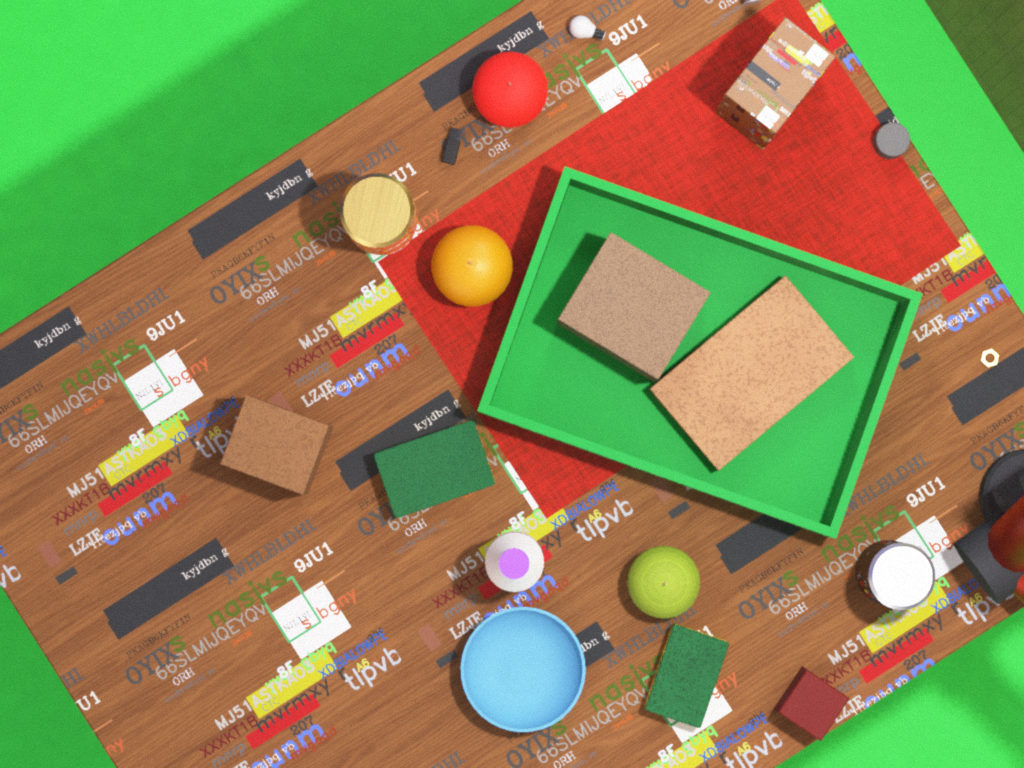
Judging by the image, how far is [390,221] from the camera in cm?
289.9

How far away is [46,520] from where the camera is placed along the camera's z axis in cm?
300.2

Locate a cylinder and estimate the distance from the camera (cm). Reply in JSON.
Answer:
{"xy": [891, 140], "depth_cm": 298.0}

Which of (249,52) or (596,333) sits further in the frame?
(249,52)

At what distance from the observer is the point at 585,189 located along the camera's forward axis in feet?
9.82

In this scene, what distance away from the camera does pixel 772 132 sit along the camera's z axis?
286.6 cm

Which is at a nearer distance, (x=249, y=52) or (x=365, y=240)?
(x=365, y=240)

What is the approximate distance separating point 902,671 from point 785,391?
312 millimetres

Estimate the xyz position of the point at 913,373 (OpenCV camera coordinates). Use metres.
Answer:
(0.411, -0.011, 3.004)

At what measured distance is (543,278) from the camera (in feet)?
9.86

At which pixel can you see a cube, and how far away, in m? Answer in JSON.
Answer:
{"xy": [811, 703], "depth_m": 2.942}

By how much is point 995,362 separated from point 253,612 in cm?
80.0

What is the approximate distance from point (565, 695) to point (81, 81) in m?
1.17

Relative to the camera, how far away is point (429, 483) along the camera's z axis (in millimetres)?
2970

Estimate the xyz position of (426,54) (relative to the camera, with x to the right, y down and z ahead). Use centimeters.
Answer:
(-10.8, -41.6, 370.5)

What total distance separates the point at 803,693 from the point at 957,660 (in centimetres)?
78.6

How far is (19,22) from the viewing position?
3.71 metres

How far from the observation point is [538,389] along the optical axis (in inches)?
118.15
